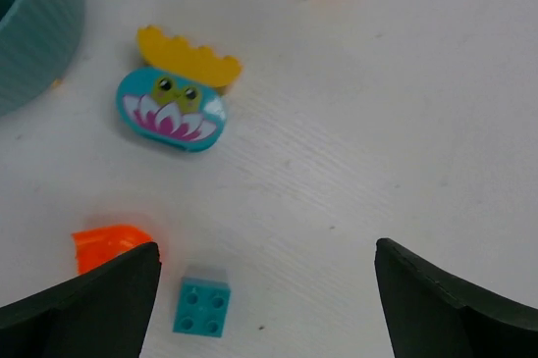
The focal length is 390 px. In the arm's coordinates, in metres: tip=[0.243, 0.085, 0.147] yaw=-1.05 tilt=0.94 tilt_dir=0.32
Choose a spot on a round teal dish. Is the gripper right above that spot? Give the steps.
Round teal dish: pixel (25, 5)
Spot straight below the gripper: (228, 234)
Offset right in the picture ~ -0.091 m
Offset up in the picture ~ 0.096 m
Picture right, in the arm's axes = (cos(yaw), sin(yaw)) = (cos(-1.05), sin(-1.05)) = (0.498, -0.867)
Picture up, in the arm's axes = (-sin(yaw), cos(yaw)) = (0.867, 0.498)
Move = offset right * picture right + offset up * picture up = -0.091 * (0.498, -0.867) + 0.096 * (0.867, 0.498) = (0.038, 0.127) m
Target = tip + move = (0.243, 0.085) + (0.038, 0.127) = (0.281, 0.212) m
Distance to move = sqrt(0.038**2 + 0.127**2) = 0.133 m
Lined up (within 0.02 m)? 0.133 >= 0.02, so no
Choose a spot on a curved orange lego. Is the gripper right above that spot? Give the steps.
Curved orange lego: pixel (98, 245)
Spot straight below the gripper: (228, 234)
Offset right in the picture ~ -0.080 m
Offset up in the picture ~ -0.004 m
Picture right, in the arm's axes = (cos(yaw), sin(yaw)) = (cos(-1.05), sin(-1.05)) = (0.498, -0.867)
Picture up, in the arm's axes = (-sin(yaw), cos(yaw)) = (0.867, 0.498)
Move = offset right * picture right + offset up * picture up = -0.080 * (0.498, -0.867) + (-0.004) * (0.867, 0.498) = (-0.043, 0.067) m
Target = tip + move = (0.243, 0.085) + (-0.043, 0.067) = (0.200, 0.152) m
Distance to move = sqrt((-0.043)**2 + 0.067**2) = 0.080 m
Lined up (within 0.02 m)? 0.080 >= 0.02, so no
